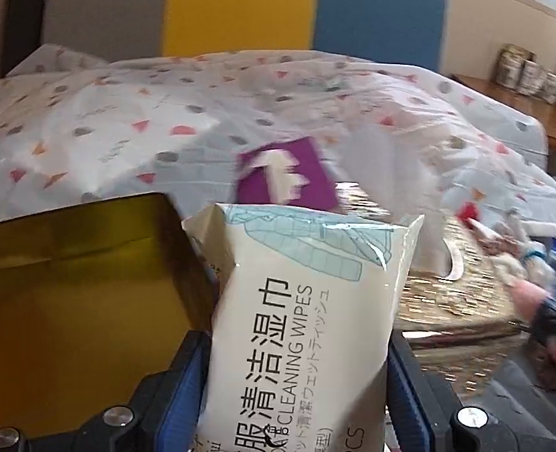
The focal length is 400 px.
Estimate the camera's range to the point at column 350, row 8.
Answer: 36.0 inches.
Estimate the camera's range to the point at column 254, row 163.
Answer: 10.6 inches.
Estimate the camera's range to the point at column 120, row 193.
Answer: 17.4 inches.
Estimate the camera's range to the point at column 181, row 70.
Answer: 34.2 inches.
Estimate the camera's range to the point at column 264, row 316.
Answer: 4.2 inches.
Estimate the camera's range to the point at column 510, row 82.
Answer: 48.7 inches.
